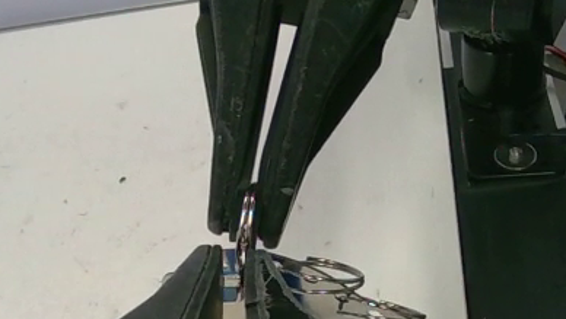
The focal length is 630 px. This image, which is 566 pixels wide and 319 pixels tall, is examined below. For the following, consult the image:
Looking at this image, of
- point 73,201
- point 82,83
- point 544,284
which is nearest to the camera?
point 544,284

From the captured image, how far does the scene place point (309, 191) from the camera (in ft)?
1.688

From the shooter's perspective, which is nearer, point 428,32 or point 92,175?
point 92,175

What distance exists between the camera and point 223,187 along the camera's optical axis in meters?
0.161

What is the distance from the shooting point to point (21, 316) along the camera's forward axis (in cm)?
48.2

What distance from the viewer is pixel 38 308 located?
0.485m

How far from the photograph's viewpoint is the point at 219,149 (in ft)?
0.520

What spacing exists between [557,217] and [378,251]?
126 mm

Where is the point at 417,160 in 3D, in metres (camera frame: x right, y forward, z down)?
(0.108, 0.516, 0.002)

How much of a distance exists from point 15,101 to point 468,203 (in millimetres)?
510

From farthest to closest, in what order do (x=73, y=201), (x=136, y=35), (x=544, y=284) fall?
(x=136, y=35) → (x=73, y=201) → (x=544, y=284)

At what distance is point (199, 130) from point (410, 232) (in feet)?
0.762

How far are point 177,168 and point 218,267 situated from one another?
1.474 feet

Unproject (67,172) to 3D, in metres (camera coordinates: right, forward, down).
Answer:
(-0.207, 0.597, 0.013)

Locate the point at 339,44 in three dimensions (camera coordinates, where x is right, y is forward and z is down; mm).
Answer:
(13, 148, -26)

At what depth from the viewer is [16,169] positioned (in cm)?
61.6

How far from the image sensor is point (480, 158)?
49.3 cm

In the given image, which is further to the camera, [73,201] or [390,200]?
[73,201]

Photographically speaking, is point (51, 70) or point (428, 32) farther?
point (51, 70)

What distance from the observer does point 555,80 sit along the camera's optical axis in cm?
54.8

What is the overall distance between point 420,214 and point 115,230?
0.823 ft

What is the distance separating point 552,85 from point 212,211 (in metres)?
0.456

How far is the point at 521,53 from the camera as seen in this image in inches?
18.82
